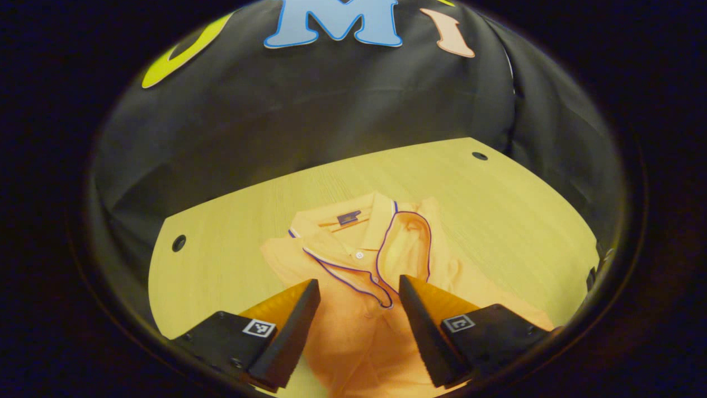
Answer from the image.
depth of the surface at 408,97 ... 430 mm.
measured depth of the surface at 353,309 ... 167 mm.
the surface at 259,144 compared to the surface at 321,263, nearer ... The surface at 321,263.
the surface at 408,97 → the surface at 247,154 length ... 477 mm.
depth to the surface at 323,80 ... 333 mm.
